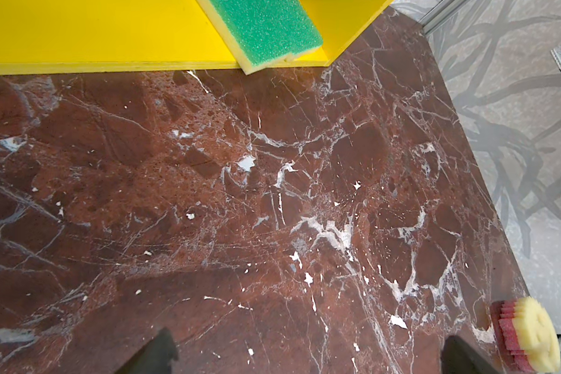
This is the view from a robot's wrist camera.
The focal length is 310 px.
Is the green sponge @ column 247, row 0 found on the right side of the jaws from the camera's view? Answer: No
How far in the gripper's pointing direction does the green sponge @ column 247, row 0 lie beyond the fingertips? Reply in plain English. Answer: In the gripper's forward direction, the gap from the tips to the green sponge @ column 247, row 0 measures 34.1 cm.
